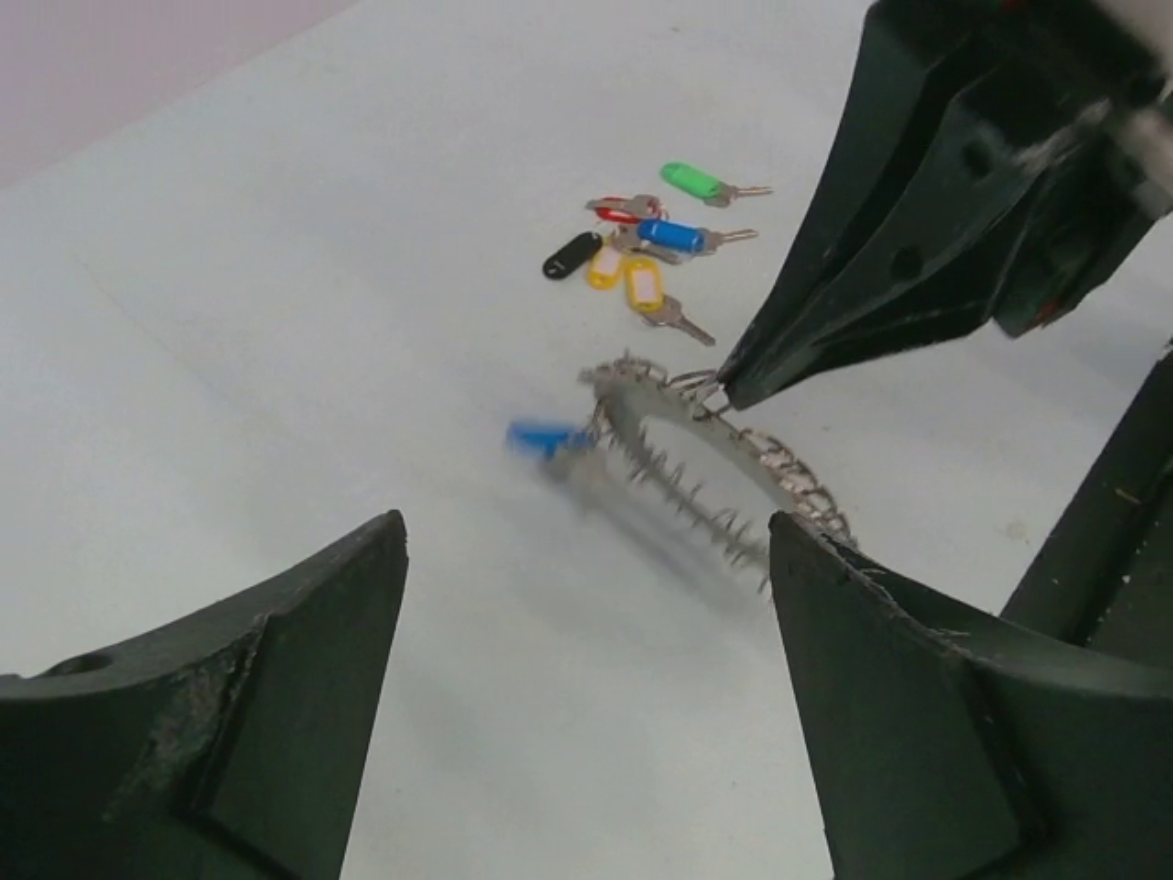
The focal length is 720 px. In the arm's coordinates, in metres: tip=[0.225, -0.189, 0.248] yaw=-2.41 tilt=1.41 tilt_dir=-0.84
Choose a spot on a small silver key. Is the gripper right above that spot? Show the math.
Small silver key: at (669, 316)
Going straight down, the gripper lands at: (587, 723)
Error right in the image ≈ 0.054 m
Error up in the image ≈ 0.254 m
Image right, in the arm's axes = (cos(yaw), sin(yaw)) = (cos(-2.41), sin(-2.41)) = (-0.744, -0.668)
Image up, in the arm's axes = (-sin(yaw), cos(yaw)) = (0.668, -0.744)
Move = error right × image right + error up × image up = 0.054 × (-0.744, -0.668) + 0.254 × (0.668, -0.744) = (0.129, -0.225) m
Goal = tip + move = (0.225, -0.189) + (0.129, -0.225) = (0.354, -0.414) m
Distance to move = √(0.129² + (-0.225)²) = 0.259 m
Lined up (within 0.02 m)? 0.259 ≥ 0.02, so no
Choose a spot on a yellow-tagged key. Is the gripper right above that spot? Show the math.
Yellow-tagged key: at (646, 285)
Going straight down, the gripper lands at: (587, 723)
Error right in the image ≈ 0.039 m
Error up in the image ≈ 0.279 m
Image right, in the arm's axes = (cos(yaw), sin(yaw)) = (cos(-2.41), sin(-2.41)) = (-0.744, -0.668)
Image up, in the arm's axes = (-sin(yaw), cos(yaw)) = (0.668, -0.744)
Move = error right × image right + error up × image up = 0.039 × (-0.744, -0.668) + 0.279 × (0.668, -0.744) = (0.157, -0.234) m
Goal = tip + move = (0.225, -0.189) + (0.157, -0.234) = (0.382, -0.423) m
Distance to move = √(0.157² + (-0.234)²) = 0.282 m
Lined up (within 0.02 m)? 0.282 ≥ 0.02, so no
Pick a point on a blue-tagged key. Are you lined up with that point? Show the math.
Blue-tagged key: at (662, 233)
Going straight down, the gripper lands at: (587, 723)
Error right in the image ≈ 0.053 m
Error up in the image ≈ 0.321 m
Image right, in the arm's axes = (cos(yaw), sin(yaw)) = (cos(-2.41), sin(-2.41)) = (-0.744, -0.668)
Image up, in the arm's axes = (-sin(yaw), cos(yaw)) = (0.668, -0.744)
Move = error right × image right + error up × image up = 0.053 × (-0.744, -0.668) + 0.321 × (0.668, -0.744) = (0.175, -0.274) m
Goal = tip + move = (0.225, -0.189) + (0.175, -0.274) = (0.400, -0.463) m
Distance to move = √(0.175² + (-0.274)²) = 0.325 m
Lined up (within 0.02 m)? 0.325 ≥ 0.02, so no
